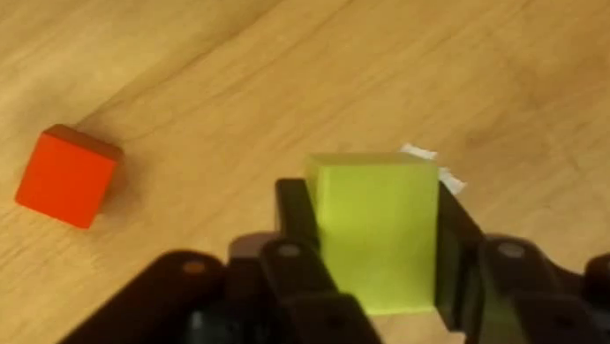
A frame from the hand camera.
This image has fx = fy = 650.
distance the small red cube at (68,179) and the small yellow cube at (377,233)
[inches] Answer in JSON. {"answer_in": 6.1}
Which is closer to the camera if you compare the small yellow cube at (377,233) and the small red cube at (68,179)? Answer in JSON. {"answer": "small yellow cube"}
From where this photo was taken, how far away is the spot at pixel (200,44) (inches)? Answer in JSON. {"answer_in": 11.1}
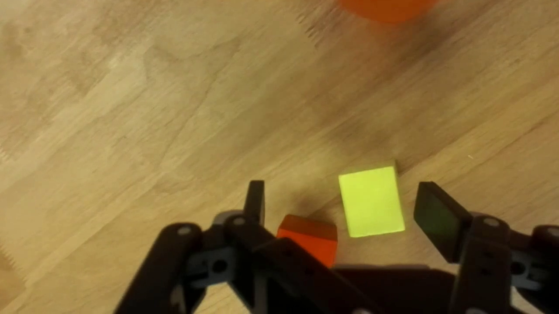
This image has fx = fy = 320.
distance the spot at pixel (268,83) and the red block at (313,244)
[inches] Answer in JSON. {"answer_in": 3.9}
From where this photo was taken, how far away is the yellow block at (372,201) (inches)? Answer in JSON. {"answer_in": 6.5}
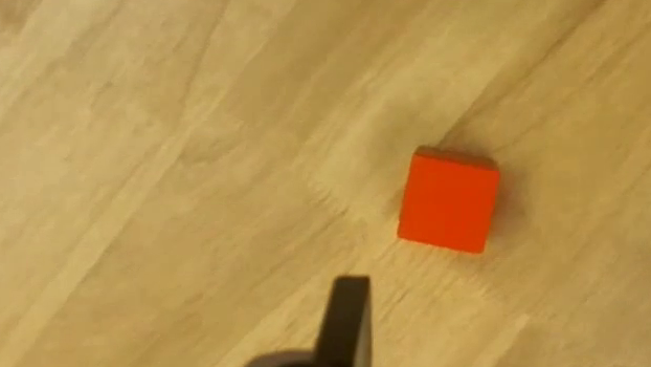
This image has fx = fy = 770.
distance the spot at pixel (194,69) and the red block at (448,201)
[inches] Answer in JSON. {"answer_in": 4.5}
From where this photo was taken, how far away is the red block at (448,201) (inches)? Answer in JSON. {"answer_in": 10.9}
